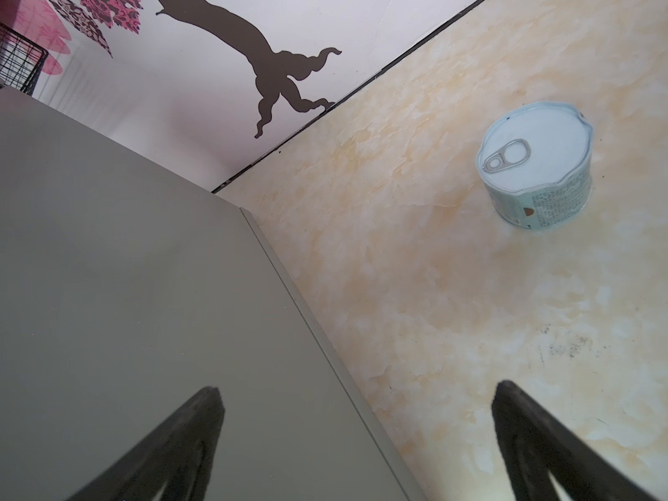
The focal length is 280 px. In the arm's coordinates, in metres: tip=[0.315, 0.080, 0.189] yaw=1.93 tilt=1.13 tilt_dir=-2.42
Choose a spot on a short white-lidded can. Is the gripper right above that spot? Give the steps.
Short white-lidded can: at (533, 157)
Spot straight below the gripper: (489, 407)
Error right in the image ≈ 0.082 m
Error up in the image ≈ 0.145 m
Image right, in the arm's axes = (cos(yaw), sin(yaw)) = (cos(1.93), sin(1.93)) = (-0.352, 0.936)
Image up, in the arm's axes = (-sin(yaw), cos(yaw)) = (-0.936, -0.352)
Move = error right × image right + error up × image up = 0.082 × (-0.352, 0.936) + 0.145 × (-0.936, -0.352) = (-0.165, 0.026) m
Goal = tip + move = (0.315, 0.080) + (-0.165, 0.026) = (0.150, 0.106) m
Distance to move = √((-0.165)² + 0.026²) = 0.167 m
Lined up (within 0.02 m)? 0.167 ≥ 0.02, so no
